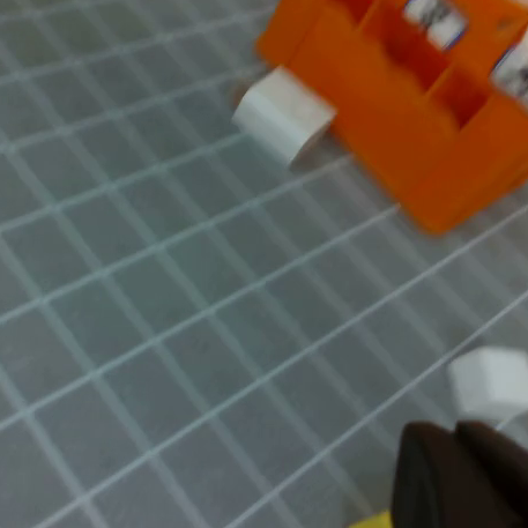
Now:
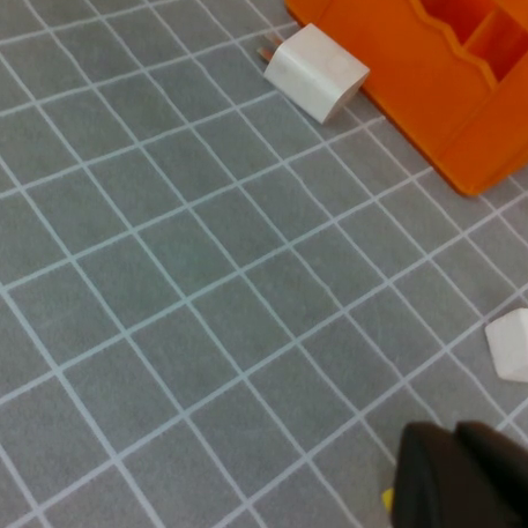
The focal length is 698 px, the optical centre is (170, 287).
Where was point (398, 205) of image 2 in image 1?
[366, 241]
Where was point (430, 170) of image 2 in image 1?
[398, 207]
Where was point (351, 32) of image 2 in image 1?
[319, 75]
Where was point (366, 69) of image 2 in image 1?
[332, 112]
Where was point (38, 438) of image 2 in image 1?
[6, 479]
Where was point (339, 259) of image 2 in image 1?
[306, 296]
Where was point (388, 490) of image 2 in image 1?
[354, 523]
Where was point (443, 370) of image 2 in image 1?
[406, 407]
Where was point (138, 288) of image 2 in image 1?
[107, 327]
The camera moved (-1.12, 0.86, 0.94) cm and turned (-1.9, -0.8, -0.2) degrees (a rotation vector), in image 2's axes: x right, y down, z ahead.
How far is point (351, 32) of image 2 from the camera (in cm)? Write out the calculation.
Match in image 1: (319, 75)
Lens distortion: small
With the camera's turn undone = (319, 75) rotated by (1.9, 0.8, 0.2) degrees = (332, 49)
Parallax in x = 332 - 351 = -19 px
Pixels from centre = 332 - 170 = 162 px
Depth = (focal length * move right - pixels from centre * move ahead) / parallax = (698 * (-1.12) - 162 * 0.94) / (-19) = (-781.76 - 152.28) / (-19) = -934.04 / (-19) = 49.2 cm
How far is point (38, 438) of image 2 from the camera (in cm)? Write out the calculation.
Match in image 1: (6, 479)
Lens distortion: small
With the camera's turn undone = (6, 479) rotated by (1.9, 0.8, 0.2) degrees = (17, 453)
Parallax in x = 17 - 38 = -21 px
Pixels from centre = 17 - 170 = -153 px
Depth = (focal length * move right - pixels from centre * move ahead) / parallax = (698 * (-1.12) - (-153) * 0.94) / (-21) = (-781.76 - (-143.82)) / (-21) = -637.94 / (-21) = 30.4 cm
